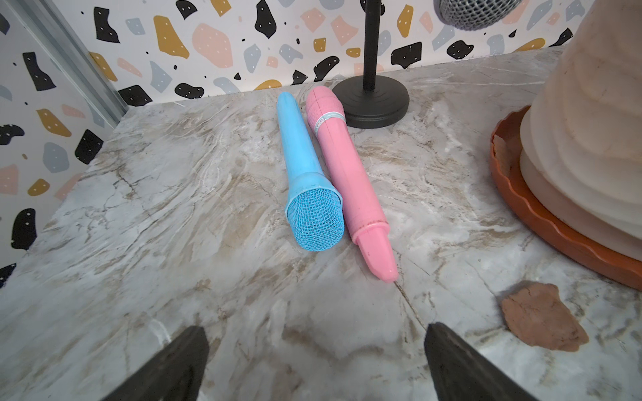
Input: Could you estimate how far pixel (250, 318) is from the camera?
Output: Somewhere near 16.9 centimeters.
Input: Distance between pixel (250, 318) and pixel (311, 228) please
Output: Roughly 7.8 centimeters in a straight line.
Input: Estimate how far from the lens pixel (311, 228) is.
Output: Depth: 17.6 centimeters.
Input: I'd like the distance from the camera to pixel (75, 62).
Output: Depth: 33.9 centimeters.
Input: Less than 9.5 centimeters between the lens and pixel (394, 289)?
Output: Nope.
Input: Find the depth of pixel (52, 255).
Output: The camera is 21.8 centimeters from pixel (52, 255).
